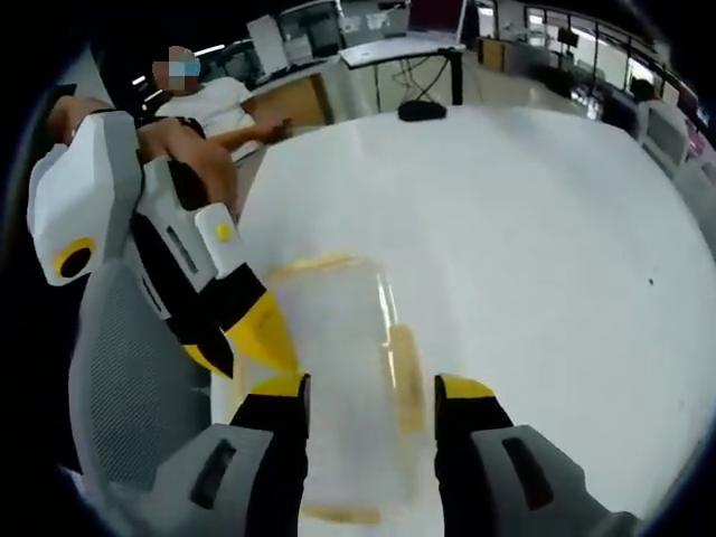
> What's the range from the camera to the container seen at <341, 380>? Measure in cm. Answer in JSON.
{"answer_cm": 18.7}
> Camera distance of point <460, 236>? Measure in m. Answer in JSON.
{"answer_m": 0.235}
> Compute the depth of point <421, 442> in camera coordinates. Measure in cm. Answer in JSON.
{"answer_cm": 14.7}
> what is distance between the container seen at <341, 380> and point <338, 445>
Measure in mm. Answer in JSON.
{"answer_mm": 59}
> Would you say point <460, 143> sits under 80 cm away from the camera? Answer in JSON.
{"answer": true}
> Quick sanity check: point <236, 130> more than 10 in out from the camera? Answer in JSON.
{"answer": true}
